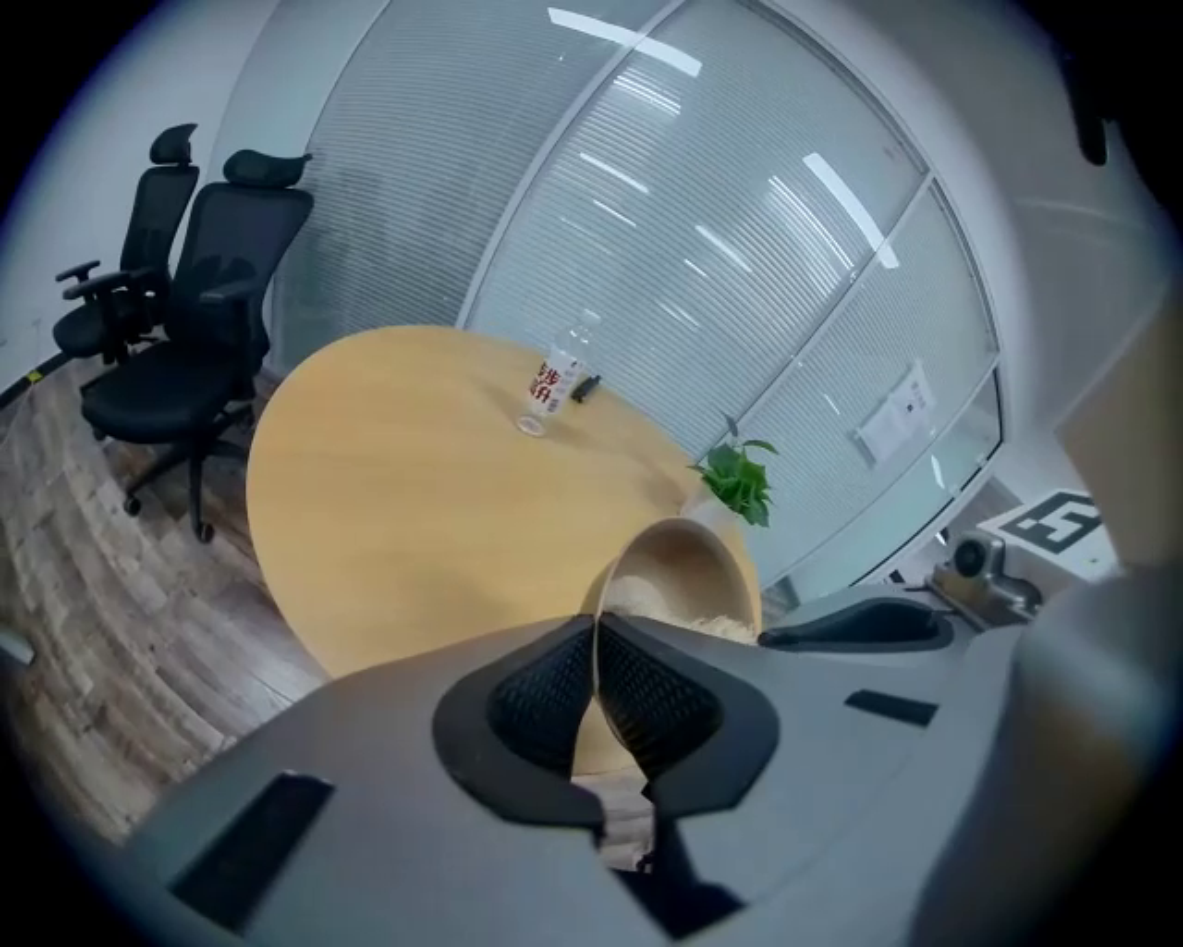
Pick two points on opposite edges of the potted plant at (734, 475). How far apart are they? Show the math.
Physical size ≈ 13.9 cm
Edges: (693, 465), (767, 484)
Apparent size = √((767 - 693)² + (484 - 465)²) = 76 px
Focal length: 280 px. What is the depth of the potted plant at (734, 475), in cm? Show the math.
Depth = focal length × physical size / apparent size = 280 × 13.9 / 76 = 51.2 cm
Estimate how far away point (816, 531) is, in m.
1.29
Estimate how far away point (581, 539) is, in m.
0.37
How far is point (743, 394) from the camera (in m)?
0.96
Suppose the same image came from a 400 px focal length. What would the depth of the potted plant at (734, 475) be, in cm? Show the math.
Depth = focal length × physical size / apparent size = 400 × 13.9 / 76 = 73.2 cm
